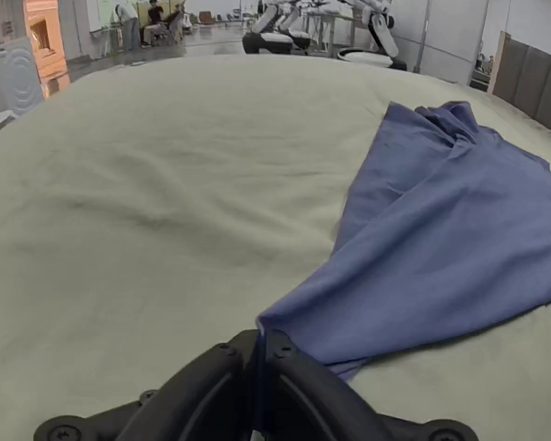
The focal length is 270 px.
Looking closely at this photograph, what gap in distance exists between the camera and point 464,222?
215mm

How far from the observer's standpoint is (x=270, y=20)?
3.109m

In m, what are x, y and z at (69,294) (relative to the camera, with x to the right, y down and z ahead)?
(-0.132, 0.048, 0.132)

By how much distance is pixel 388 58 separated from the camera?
2226 millimetres

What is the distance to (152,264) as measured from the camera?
0.159 meters

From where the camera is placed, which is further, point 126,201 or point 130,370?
point 126,201

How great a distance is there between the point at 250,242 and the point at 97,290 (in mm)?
107

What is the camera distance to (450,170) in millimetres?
261

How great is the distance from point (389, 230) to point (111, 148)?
320 mm

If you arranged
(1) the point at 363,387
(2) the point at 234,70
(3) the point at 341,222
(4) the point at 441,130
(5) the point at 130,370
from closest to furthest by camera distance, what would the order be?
1. (5) the point at 130,370
2. (1) the point at 363,387
3. (3) the point at 341,222
4. (4) the point at 441,130
5. (2) the point at 234,70

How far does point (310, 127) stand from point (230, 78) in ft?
1.093

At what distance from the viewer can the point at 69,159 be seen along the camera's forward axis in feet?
0.864

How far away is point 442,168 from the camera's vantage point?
0.864 feet

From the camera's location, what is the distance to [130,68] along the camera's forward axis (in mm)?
764

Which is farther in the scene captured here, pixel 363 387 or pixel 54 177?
pixel 54 177

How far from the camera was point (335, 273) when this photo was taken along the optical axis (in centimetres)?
16.2

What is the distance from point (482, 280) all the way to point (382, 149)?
0.185 meters

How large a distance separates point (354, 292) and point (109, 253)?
16.8 cm

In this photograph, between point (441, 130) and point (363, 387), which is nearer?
point (363, 387)

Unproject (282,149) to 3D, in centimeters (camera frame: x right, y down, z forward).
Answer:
(0.9, -7.8, 28.5)

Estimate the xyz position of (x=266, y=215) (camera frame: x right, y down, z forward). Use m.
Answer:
(-0.007, -0.004, 0.201)

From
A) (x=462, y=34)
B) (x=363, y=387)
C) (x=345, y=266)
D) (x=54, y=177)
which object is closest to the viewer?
(x=363, y=387)

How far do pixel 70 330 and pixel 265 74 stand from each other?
0.640 metres
